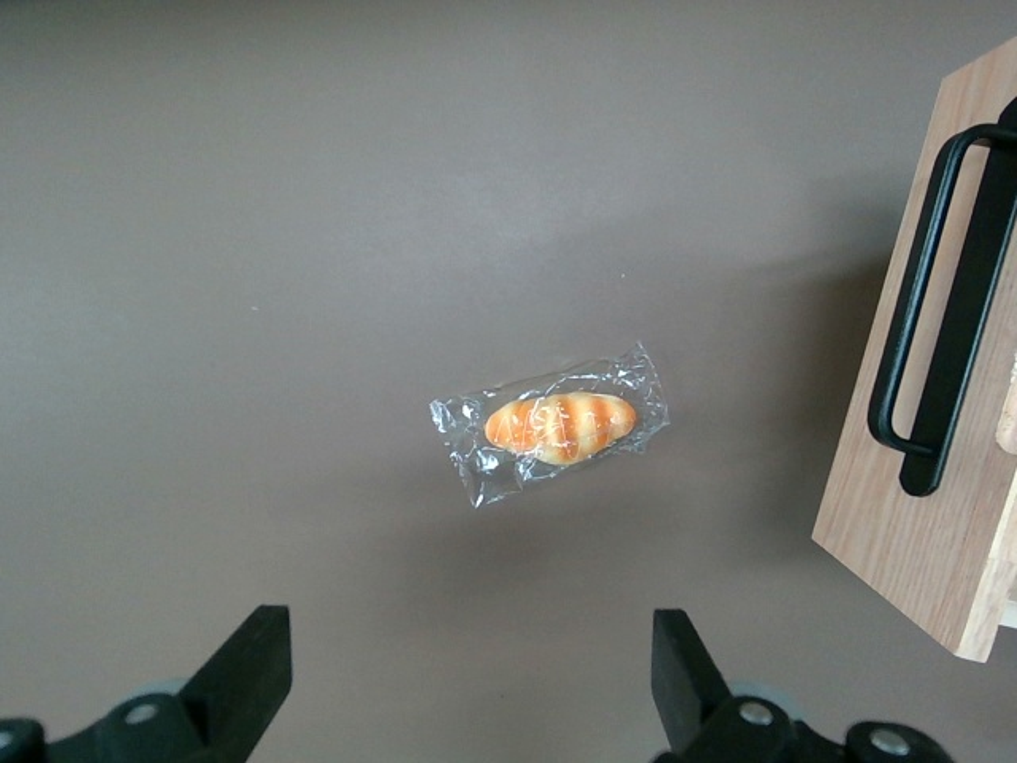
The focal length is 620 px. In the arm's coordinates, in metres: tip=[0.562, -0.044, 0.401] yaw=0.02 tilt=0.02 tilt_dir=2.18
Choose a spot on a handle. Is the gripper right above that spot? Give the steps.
Handle: pixel (990, 226)
Where the gripper would land: (502, 385)
Error right in the image ~ 0.248 m
Error up in the image ~ 0.109 m
Image right, in the arm's axes = (cos(yaw), sin(yaw)) = (cos(0.02), sin(0.02)) = (1.000, 0.020)
Image up, in the arm's axes = (-sin(yaw), cos(yaw)) = (-0.020, 1.000)
Move = error right * image right + error up * image up = 0.248 * (1.000, 0.020) + 0.109 * (-0.020, 1.000) = (0.246, 0.114) m
Goal = tip + move = (0.562, -0.044) + (0.246, 0.114) = (0.808, 0.070) m
Distance to move = sqrt(0.246**2 + 0.114**2) = 0.271 m
Lined up (within 0.02 m)? 0.271 >= 0.02, so no
